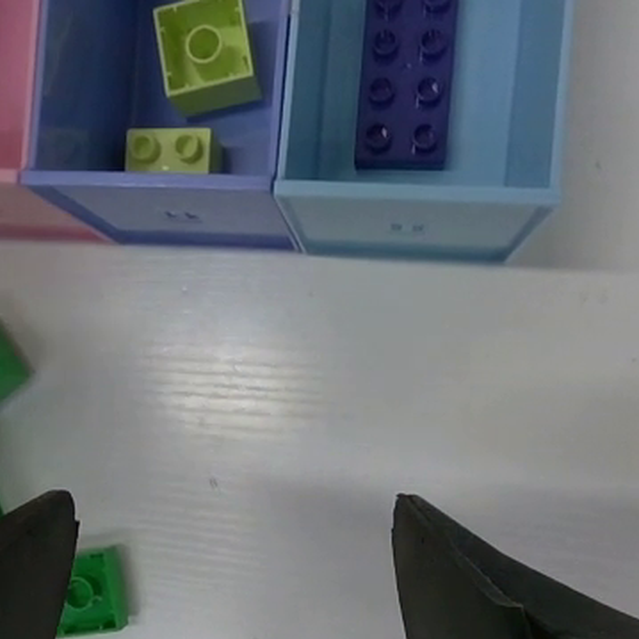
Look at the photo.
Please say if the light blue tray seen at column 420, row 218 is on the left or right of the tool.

right

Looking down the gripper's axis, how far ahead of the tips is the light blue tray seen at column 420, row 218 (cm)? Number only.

9.4

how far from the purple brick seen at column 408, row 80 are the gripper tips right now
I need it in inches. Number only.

6.9

